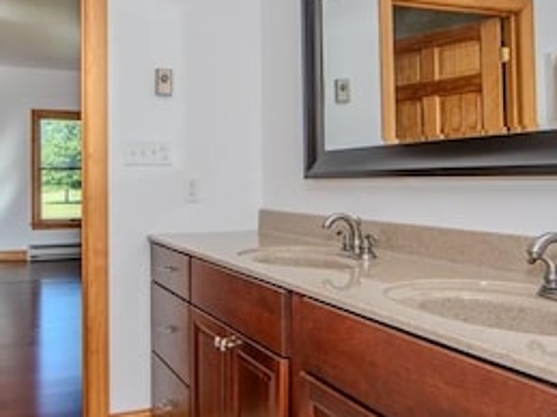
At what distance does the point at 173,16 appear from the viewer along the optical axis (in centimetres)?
247

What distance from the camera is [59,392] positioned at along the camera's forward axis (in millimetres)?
2882

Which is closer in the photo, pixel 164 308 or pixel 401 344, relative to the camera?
pixel 401 344

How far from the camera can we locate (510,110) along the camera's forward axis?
1.47 meters

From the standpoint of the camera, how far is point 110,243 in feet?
7.76

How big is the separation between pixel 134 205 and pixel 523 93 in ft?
5.15

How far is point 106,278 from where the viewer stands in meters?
2.36

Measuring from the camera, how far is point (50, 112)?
7.52 m

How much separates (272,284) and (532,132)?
708 millimetres

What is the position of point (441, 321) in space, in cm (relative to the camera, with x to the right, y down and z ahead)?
(26, 18, 97)

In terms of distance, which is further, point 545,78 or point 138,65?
point 138,65

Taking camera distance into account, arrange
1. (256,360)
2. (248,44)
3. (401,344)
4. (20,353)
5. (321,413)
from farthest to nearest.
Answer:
1. (20,353)
2. (248,44)
3. (256,360)
4. (321,413)
5. (401,344)

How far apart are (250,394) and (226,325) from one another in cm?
21

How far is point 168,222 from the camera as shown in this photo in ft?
8.17

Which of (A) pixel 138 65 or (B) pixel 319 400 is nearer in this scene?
(B) pixel 319 400

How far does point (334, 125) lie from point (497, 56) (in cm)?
72

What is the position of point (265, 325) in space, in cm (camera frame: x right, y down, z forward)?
(-4, 29, 143)

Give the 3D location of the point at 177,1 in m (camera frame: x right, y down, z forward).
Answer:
(-0.45, -0.91, 2.48)

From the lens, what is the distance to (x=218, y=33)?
2577 millimetres

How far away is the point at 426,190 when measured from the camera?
5.77ft

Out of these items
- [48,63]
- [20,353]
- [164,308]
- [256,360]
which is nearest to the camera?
[256,360]

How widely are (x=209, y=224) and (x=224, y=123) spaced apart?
0.46 metres

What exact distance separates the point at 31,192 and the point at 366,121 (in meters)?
6.58
